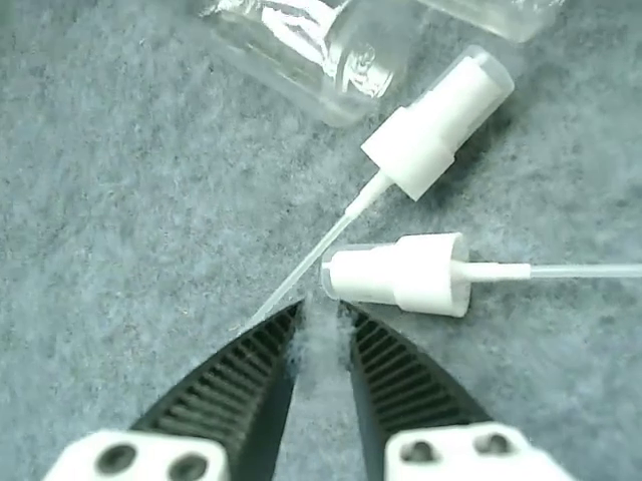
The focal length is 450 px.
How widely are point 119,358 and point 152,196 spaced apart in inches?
2.82

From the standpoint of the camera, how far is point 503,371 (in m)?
0.13

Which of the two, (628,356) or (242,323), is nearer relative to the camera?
(628,356)

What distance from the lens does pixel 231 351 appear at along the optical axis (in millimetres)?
108

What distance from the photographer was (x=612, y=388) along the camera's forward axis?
0.12 m

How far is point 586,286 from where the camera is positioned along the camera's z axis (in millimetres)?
122

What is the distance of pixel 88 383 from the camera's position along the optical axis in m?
0.20

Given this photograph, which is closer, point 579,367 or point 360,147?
point 579,367

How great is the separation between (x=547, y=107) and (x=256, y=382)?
0.353 feet

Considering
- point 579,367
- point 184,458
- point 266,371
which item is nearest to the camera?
point 184,458

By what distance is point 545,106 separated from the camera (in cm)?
12.8

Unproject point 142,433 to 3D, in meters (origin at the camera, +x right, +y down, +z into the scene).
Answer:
(-0.032, 0.035, 0.081)

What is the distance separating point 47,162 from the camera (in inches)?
8.64

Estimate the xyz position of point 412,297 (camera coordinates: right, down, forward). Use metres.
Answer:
(0.025, 0.016, 0.123)

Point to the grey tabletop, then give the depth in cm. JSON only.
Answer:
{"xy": [121, 180], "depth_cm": 19.8}

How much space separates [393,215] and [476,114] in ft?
0.13

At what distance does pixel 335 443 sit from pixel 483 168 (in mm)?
102

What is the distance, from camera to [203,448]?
74 millimetres
